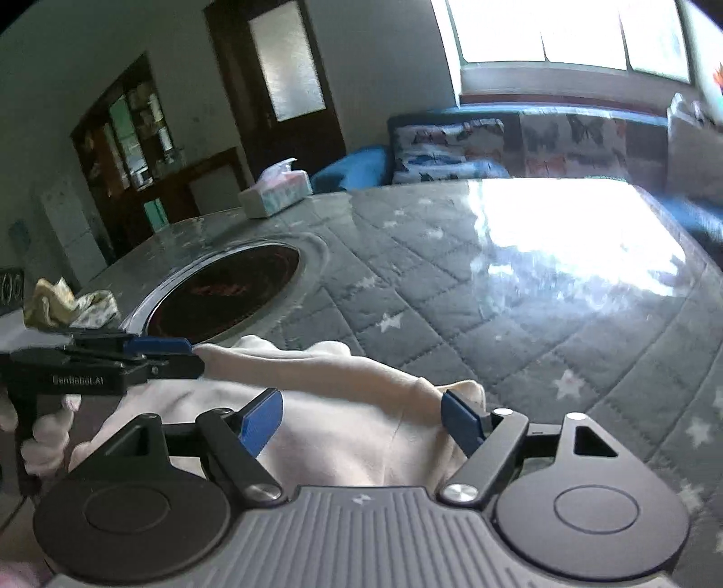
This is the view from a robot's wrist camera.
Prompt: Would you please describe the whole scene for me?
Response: A black gripper with blue pads is positioned over a pale, crumpled piece of cloth on a table with a grey, star-patterned surface and a round dark inset. A tissue box sits on the far side of the table. Behind it are a blue sofa with patterned cushions, a bright window, a dark door and some shelves.

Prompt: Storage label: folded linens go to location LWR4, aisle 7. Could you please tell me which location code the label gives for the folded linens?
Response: The label gives the location code LWR4.

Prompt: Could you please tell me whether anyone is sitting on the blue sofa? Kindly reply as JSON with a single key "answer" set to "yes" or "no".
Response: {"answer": "no"}

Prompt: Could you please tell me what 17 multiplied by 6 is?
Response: 17 multiplied by 6 is 102.

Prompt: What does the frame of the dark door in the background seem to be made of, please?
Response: The door frame seems to be made of wood.

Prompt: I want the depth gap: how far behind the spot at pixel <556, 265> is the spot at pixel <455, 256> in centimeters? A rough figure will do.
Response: 5 centimeters

